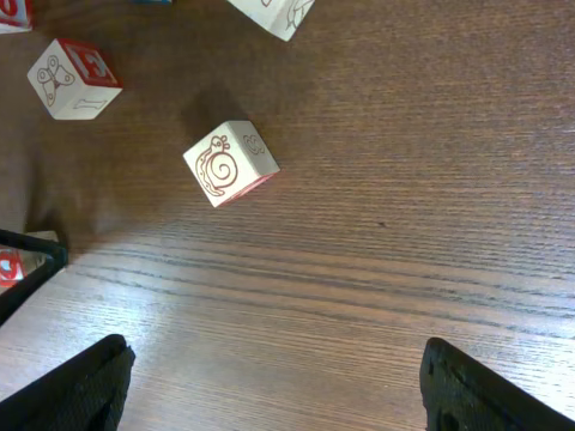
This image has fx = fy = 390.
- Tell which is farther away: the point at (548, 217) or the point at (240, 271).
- The point at (240, 271)
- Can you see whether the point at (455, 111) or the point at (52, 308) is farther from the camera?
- The point at (52, 308)
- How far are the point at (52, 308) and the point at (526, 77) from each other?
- About 33.3 cm
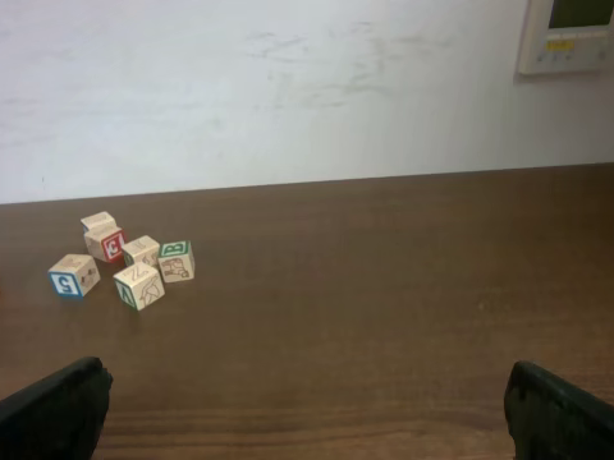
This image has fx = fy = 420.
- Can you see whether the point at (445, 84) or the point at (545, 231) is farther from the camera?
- The point at (445, 84)
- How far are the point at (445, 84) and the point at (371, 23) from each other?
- About 13.3 cm
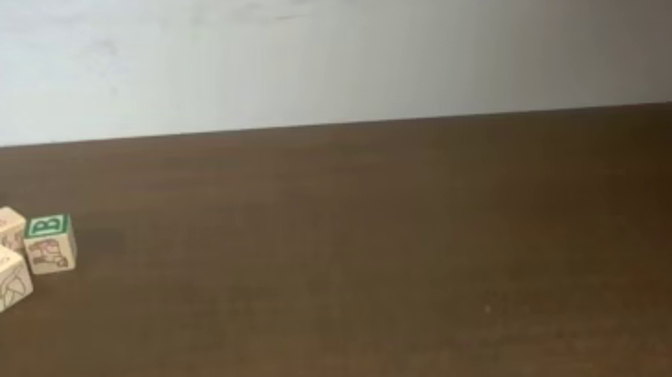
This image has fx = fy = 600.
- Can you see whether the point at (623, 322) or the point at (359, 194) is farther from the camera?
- The point at (359, 194)
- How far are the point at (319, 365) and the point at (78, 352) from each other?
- About 14.2 cm
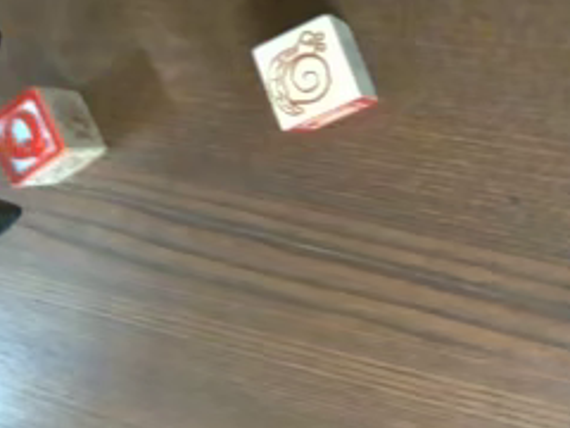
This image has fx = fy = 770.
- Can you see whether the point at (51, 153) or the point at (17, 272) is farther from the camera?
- The point at (17, 272)
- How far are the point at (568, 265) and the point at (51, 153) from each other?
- About 19.4 cm
